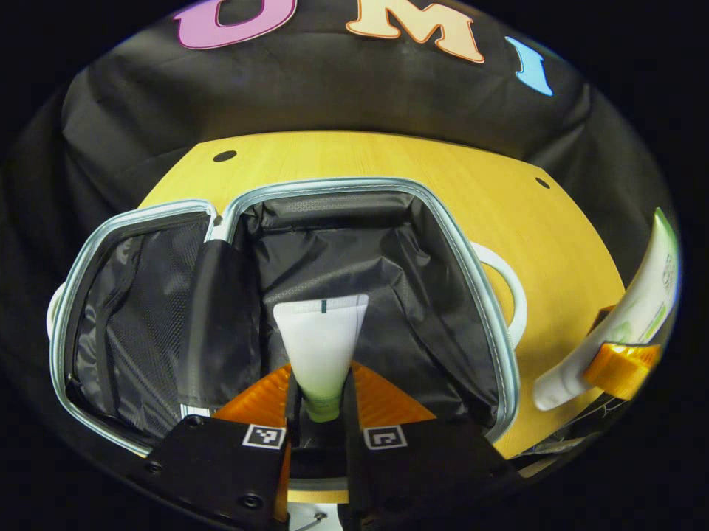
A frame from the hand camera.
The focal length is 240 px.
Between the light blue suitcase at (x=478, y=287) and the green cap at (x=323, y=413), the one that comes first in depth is the green cap.
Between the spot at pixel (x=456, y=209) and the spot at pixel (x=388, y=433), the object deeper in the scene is the spot at pixel (x=456, y=209).
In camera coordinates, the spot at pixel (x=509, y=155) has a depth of 55 centimetres.
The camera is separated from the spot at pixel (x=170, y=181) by 36 centimetres.
